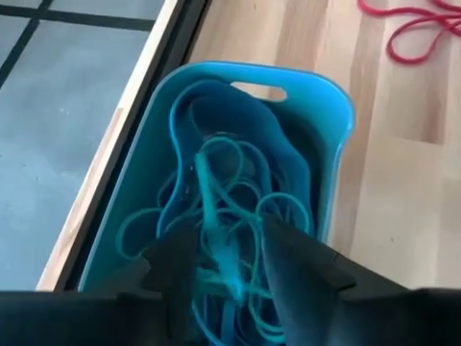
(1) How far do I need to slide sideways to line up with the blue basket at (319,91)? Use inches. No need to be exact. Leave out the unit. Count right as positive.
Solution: +2
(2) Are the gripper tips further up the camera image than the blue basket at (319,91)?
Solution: no
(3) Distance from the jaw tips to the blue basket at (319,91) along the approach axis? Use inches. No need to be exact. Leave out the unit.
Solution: 3
